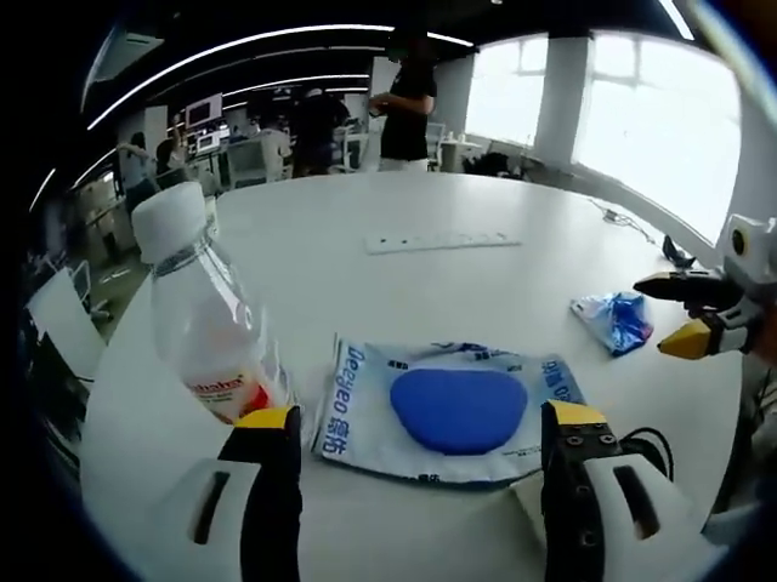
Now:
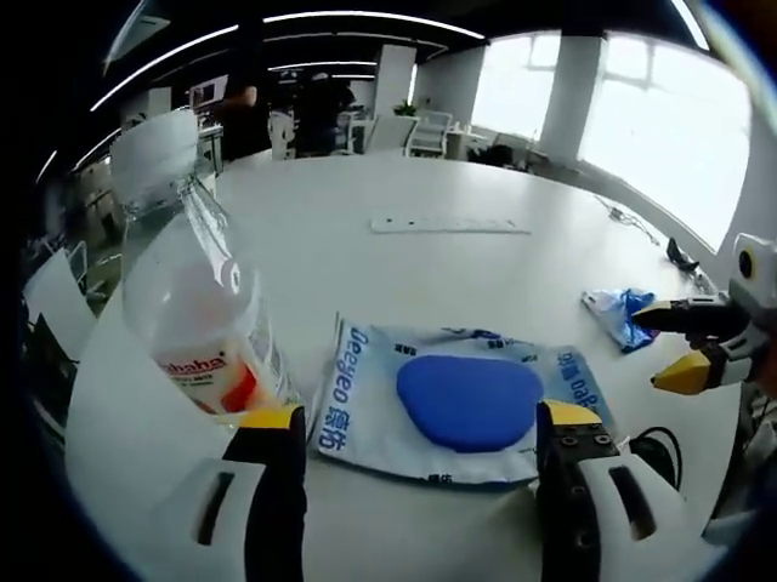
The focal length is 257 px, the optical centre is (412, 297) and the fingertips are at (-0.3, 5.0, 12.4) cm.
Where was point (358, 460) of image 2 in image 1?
[356, 463]
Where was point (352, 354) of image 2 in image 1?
[350, 370]
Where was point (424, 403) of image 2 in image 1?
[415, 412]
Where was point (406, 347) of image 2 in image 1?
[398, 362]
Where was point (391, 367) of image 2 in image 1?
[385, 381]
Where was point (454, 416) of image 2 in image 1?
[442, 423]
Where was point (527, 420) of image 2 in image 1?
[512, 425]
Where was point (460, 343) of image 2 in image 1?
[449, 357]
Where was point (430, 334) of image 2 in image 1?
[421, 349]
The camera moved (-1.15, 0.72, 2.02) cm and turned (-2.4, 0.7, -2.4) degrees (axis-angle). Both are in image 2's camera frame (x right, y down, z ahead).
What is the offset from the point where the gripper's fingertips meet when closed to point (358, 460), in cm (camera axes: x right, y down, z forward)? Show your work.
In image 1: (356, 463)
Lens distortion: too large to triangulate
Depth by eye ≈ 12.7 cm
Right of the camera ≈ -3.2 cm
Down from the camera ≈ 9.6 cm
Offset = (right, down, depth) - fingertips = (-3.2, 9.6, 12.7) - (-0.3, 5.0, 12.4) = (-2.9, 4.6, 0.3) cm
Is that point where the fingertips would close? no
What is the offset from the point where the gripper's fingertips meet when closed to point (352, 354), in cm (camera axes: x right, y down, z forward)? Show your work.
In image 1: (350, 370)
Lens distortion: small
Without the rotation = (350, 370) rotated by (2.4, -0.7, 2.4) degrees = (345, 356)
Parallax in x = 345 - 352 = -7 px, too small to triangulate
Depth by eye ≈ 17.6 cm
Right of the camera ≈ -4.3 cm
Down from the camera ≈ 4.0 cm
Offset = (right, down, depth) - fingertips = (-4.3, 4.0, 17.6) - (-0.3, 5.0, 12.4) = (-4.0, -1.0, 5.2) cm
Is that point where the fingertips would close? no
